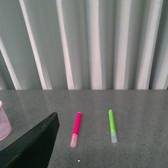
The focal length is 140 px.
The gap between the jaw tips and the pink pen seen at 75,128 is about 14.4in.
